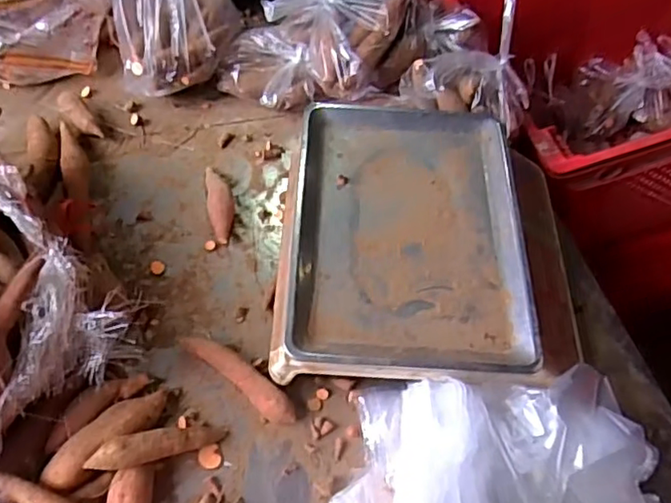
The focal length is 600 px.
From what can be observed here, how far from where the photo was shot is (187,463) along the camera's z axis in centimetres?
59.0

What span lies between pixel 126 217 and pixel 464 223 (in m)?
0.408

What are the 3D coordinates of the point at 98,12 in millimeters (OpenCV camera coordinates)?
(-335, -339, 853)

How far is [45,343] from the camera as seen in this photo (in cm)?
53.7

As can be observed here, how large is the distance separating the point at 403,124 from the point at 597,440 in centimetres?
39.9

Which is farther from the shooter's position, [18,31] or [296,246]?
[18,31]

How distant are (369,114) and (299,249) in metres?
0.207

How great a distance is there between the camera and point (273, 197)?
77.3 centimetres

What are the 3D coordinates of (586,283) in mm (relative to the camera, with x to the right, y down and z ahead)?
(303, 39, 728)

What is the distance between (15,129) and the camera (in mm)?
804

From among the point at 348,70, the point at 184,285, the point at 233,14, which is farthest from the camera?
the point at 233,14

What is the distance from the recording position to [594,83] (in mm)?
1102

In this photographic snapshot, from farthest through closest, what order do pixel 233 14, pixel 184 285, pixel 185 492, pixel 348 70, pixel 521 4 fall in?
pixel 521 4 → pixel 233 14 → pixel 348 70 → pixel 184 285 → pixel 185 492

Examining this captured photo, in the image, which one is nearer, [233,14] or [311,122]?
[311,122]

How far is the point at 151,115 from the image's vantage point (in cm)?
82.9

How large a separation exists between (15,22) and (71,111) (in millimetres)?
141

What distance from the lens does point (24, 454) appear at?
0.553 meters

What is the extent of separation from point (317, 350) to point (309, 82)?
0.427m

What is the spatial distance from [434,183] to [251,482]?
0.372 m

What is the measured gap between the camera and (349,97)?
0.793 metres

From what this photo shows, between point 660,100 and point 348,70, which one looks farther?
point 660,100

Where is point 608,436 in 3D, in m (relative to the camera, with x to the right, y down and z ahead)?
(0.258, 0.176, 0.570)

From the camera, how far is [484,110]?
0.771 metres
